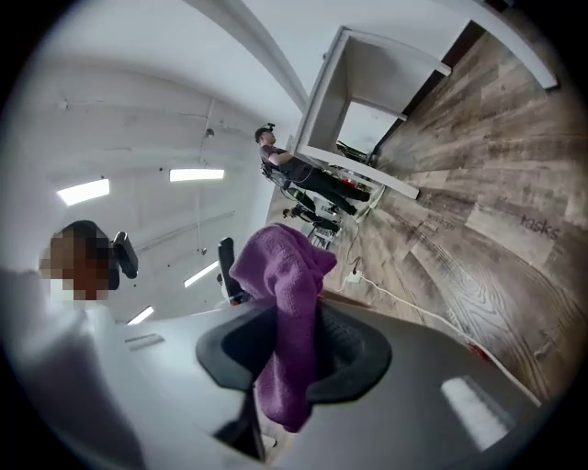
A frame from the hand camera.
> How far away does pixel column 175, row 203 sit from the point where this was shot? Use a full sentence.
By my estimate, pixel column 175, row 203 is 2.35 metres from the camera.
> How far away does pixel column 204, row 127 sit from the point where this was shot? Use a full sentence.
By my estimate, pixel column 204, row 127 is 1.91 metres from the camera.
> How far away does pixel column 360, row 186 sit from the point where this was shot? Use a full sentence.
By my estimate, pixel column 360, row 186 is 2.51 metres from the camera.
> How far away does pixel column 363, row 219 sit from the point where this was shot? Use a full sentence.
By my estimate, pixel column 363, row 219 is 1.52 metres from the camera.
> How far away does pixel column 227, row 212 sit from the point where this was shot? Use a full sentence.
By my estimate, pixel column 227, row 212 is 4.10 metres from the camera.
> How far away does pixel column 230, row 110 sit from the point where this was shot? Use a full sentence.
By my estimate, pixel column 230, row 110 is 2.09 metres from the camera.
> What distance is pixel column 173, row 210 from the camera at? Use a full sentence.
By my estimate, pixel column 173, row 210 is 2.36 metres from the camera.
